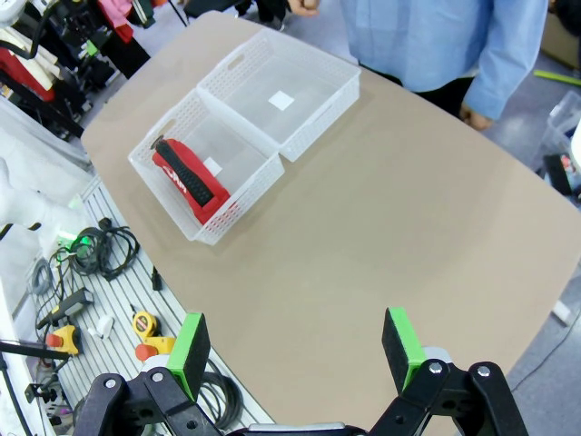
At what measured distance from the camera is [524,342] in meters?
0.387

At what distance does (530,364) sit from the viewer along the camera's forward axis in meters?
1.043

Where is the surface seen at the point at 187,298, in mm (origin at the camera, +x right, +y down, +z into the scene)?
(-189, 134, 577)

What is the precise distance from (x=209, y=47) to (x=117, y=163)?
411 mm

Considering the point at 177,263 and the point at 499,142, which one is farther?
the point at 499,142

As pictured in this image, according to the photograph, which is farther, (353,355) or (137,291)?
(137,291)

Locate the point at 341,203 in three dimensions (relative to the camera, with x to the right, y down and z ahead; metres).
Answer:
(0.086, -0.036, 0.551)

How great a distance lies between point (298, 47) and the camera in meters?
0.639

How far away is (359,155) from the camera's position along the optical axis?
1.873ft

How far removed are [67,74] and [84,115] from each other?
442 mm

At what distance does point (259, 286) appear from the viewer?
543mm

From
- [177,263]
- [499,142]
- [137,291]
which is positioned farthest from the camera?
[499,142]

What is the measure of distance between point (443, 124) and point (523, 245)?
0.258 m

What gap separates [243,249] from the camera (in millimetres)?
575

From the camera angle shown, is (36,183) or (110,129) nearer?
(110,129)

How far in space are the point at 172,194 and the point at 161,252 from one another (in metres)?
0.117

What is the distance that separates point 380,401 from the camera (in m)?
0.426

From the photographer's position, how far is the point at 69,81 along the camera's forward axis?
227.1 centimetres

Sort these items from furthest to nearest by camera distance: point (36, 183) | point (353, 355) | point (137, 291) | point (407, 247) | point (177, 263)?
point (36, 183)
point (137, 291)
point (177, 263)
point (407, 247)
point (353, 355)

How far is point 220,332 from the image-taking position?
53.5 centimetres

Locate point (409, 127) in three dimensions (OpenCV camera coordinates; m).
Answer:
(0.218, -0.178, 0.560)

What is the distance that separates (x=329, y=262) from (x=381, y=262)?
0.270ft

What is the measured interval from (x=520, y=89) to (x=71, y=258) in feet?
7.280
